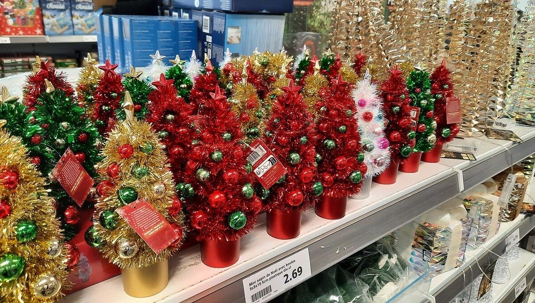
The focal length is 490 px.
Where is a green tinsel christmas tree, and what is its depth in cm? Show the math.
Location: (426, 108)
Edge pixels: (418, 64), (427, 150)
Apparent span = √((427 − 418)² + (150 − 64)²) = 86 px
Physical span ≈ 14.7 cm
Distance from the camera = focal length × physical span / apparent span = 490 × 14.7 / 86 = 83.8 cm
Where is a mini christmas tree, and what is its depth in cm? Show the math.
Location: (131, 185)
Edge pixels: (128, 92), (131, 267)
Apparent span = √((131 − 128)² + (267 − 92)²) = 175 px
Physical span ≈ 17.0 cm
Distance from the camera = focal length × physical span / apparent span = 490 × 17.0 / 175 = 47.6 cm
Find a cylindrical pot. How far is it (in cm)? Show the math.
Location: (145, 279)
Edge pixels: (122, 286), (168, 273)
Apparent span = √((168 − 122)² + (286 − 273)²) = 48 px
Physical span ≈ 5.0 cm
Distance from the camera = focal length × physical span / apparent span = 490 × 5.0 / 48 = 51.0 cm
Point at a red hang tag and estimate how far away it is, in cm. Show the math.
Location: (148, 224)
Edge pixels: (126, 204), (170, 244)
Apparent span = √((170 − 126)² + (244 − 204)²) = 59 px
Physical span ≈ 5.7 cm
Distance from the camera = focal length × physical span / apparent span = 490 × 5.7 / 59 = 47.3 cm
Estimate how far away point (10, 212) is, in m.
0.419
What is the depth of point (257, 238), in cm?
62.6
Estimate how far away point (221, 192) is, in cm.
50.5
